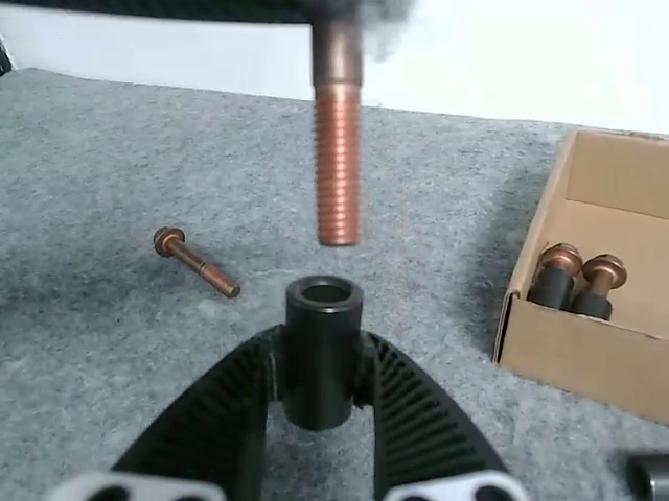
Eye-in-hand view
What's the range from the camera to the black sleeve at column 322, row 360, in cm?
Approx. 11.3 cm

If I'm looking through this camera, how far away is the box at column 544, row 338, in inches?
Approx. 7.6 in

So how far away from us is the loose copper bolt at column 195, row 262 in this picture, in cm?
Approx. 27.9 cm

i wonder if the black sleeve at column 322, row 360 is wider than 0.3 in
Yes

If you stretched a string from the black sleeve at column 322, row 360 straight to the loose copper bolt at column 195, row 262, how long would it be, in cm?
Approx. 18.7 cm

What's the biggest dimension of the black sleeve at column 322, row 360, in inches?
Approx. 1.5 in

